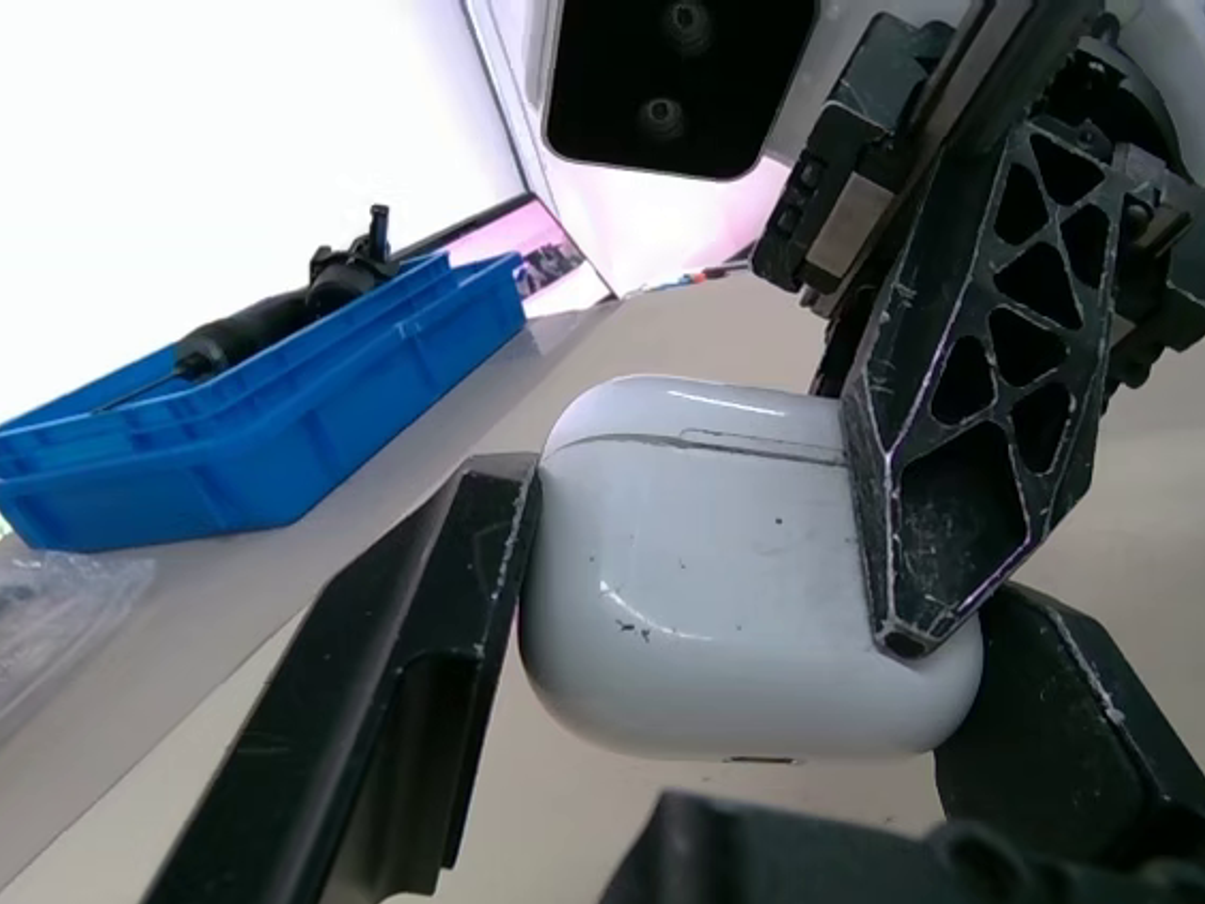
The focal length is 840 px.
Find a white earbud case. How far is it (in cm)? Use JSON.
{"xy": [703, 620], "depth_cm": 7.6}
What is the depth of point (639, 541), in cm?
7.9
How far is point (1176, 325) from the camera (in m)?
0.11
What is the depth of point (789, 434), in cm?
8.7
